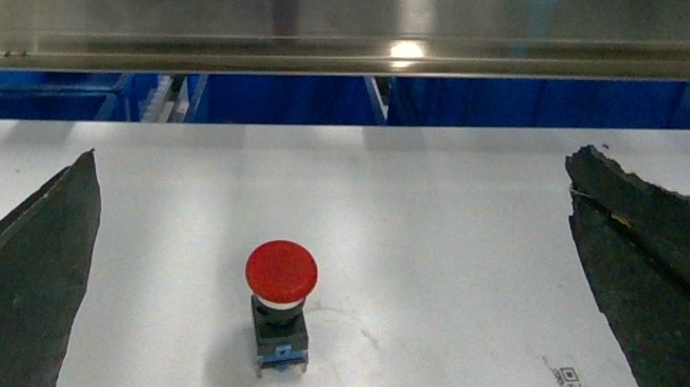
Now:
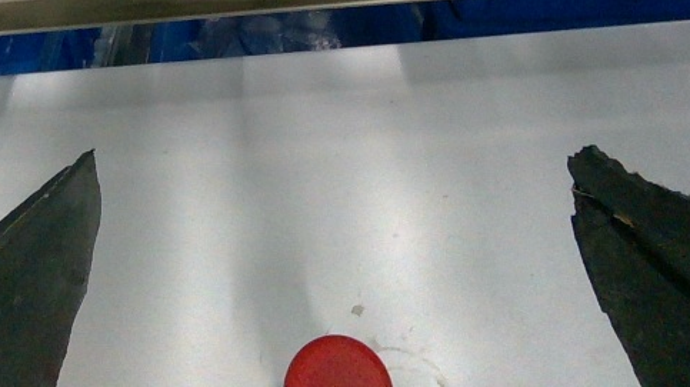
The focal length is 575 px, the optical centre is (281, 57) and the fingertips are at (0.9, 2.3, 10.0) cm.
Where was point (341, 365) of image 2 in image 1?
[281, 256]
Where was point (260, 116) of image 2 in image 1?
[253, 160]
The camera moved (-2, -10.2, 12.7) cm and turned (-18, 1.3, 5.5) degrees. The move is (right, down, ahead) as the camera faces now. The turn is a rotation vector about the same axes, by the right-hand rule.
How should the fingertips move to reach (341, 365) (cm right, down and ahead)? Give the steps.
In image 1: (281, 256)
Lens distortion: small
Corrected for the turn = (281, 256) rotated by (18, -1.3, -5.5) degrees = (278, 68)
Shift in y = 68 − 365 = -297 px
Pixels from centre = 68 − 57 = 11 px
Depth = (focal length × move down − pixels from centre × move ahead) ÷ shift = (575 × (-10.2) − 11 × 12.7) ÷ (-297) = (-5865 − 139.7) ÷ (-297) = -6004.7 ÷ (-297) = 20.2 cm
Right of the camera = (x − centre x) × depth ÷ focal length = (341 − 281) × 20.2 ÷ 575 = 2.1 cm
Down from the camera = (y − centre y) × depth ÷ focal length = (365 − 57) × 20.2 ÷ 575 = 10.8 cm
Offset = (right, down, depth) − fingertips = (2.1, 10.8, 20.2) − (0.9, 2.3, 10.0) = (1.2, 8.5, 10.2) cm
Between the fingers? no
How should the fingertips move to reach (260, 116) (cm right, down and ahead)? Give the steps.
In image 1: (253, 160)
Lens distortion: small
Corrected for the turn = (253, 160) rotated by (18, -1.3, -5.5) degrees = (241, -19)
Shift in y = -19 − 116 = -135 px
Pixels from centre = -19 − 57 = -76 px
Depth = (focal length × move down − pixels from centre × move ahead) ÷ shift = (575 × (-10.2) − (-76) × 12.7) ÷ (-135) = (-5865 − (-965.2)) ÷ (-135) = -4899.8 ÷ (-135) = 36.3 cm
Right of the camera = (x − centre x) × depth ÷ focal length = (260 − 281) × 36.3 ÷ 575 = -1.3 cm
Down from the camera = (y − centre y) × depth ÷ focal length = (116 − 57) × 36.3 ÷ 575 = 3.7 cm
Offset = (right, down, depth) − fingertips = (-1.3, 3.7, 36.3) − (0.9, 2.3, 10.0) = (-2.2, 1.4, 26.3) cm
Between the fingers? no
